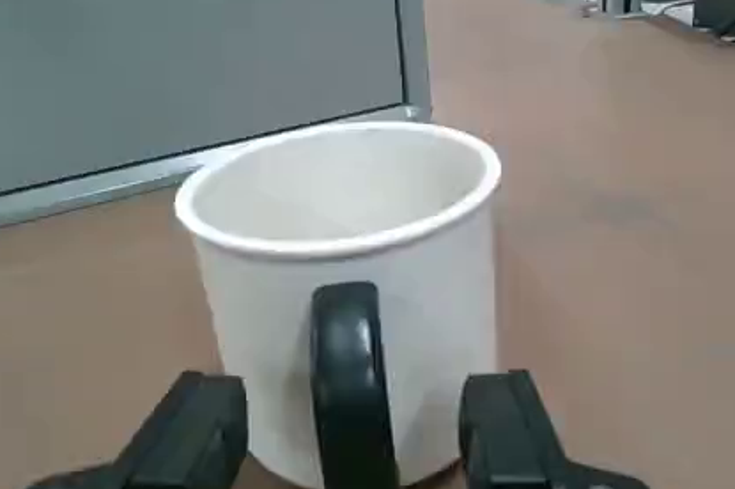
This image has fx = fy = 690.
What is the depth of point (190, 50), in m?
0.432
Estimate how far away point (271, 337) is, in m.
0.172
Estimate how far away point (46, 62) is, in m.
0.399
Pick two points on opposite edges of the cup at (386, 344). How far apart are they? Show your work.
Real size: about 11.6 cm
Edge pixels: (319, 128), (427, 474)
Size in pixels = sqrt((427 - 319)^2 + (474 - 128)^2) = 362 px
